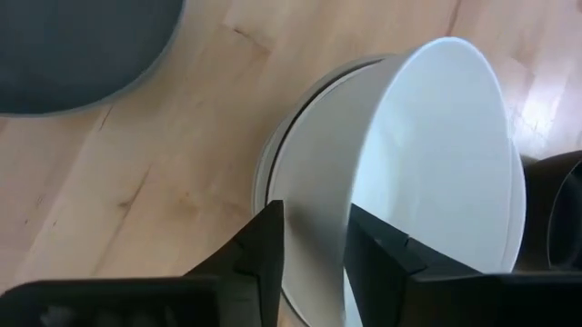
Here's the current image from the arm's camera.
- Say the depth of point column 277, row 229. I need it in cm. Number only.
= 8.2
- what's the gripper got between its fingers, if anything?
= it's got the rim of a white dish between its fingers.
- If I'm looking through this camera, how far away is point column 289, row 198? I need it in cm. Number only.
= 11.5
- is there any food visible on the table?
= no, none in view
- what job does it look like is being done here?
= it looks like dishes are being stacked or unstacked on a table.
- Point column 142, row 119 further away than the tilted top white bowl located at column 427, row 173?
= Yes.
